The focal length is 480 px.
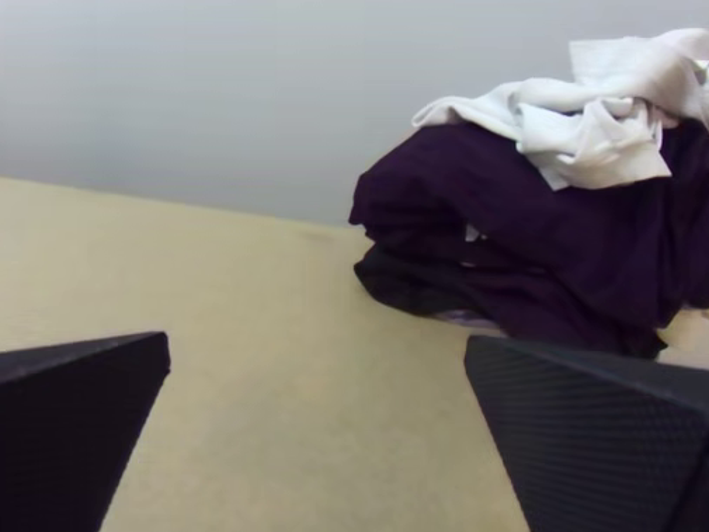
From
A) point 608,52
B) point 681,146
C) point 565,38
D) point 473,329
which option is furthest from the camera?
point 565,38

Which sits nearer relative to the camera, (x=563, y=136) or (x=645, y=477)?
(x=645, y=477)

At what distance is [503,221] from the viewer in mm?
334

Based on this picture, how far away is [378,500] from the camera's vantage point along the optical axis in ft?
0.74

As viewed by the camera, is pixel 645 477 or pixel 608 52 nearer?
pixel 645 477

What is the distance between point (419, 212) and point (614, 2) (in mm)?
476

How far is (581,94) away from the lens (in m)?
0.30

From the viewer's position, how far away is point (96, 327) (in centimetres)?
31.3

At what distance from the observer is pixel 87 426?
0.07 metres

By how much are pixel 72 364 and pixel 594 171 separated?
0.29 meters

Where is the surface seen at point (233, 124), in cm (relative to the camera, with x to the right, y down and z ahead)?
(-16.9, -19.8, 64.2)

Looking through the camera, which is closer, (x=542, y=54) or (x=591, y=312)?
(x=591, y=312)

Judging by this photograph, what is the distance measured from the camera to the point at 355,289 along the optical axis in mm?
429

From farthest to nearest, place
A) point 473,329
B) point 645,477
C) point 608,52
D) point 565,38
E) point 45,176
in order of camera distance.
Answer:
point 45,176 → point 565,38 → point 473,329 → point 608,52 → point 645,477

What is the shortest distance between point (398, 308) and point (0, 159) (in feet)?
2.50

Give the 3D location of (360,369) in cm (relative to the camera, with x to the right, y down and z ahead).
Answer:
(0.4, 7.1, 32.5)

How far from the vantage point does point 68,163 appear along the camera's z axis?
0.68m

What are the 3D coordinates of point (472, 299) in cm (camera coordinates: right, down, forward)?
(9.6, 2.8, 38.5)

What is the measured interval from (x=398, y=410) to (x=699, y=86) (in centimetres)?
30.9

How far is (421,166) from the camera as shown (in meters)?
0.36

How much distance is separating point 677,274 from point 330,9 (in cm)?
52.2

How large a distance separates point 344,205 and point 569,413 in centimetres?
61.8

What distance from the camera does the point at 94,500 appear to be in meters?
0.07
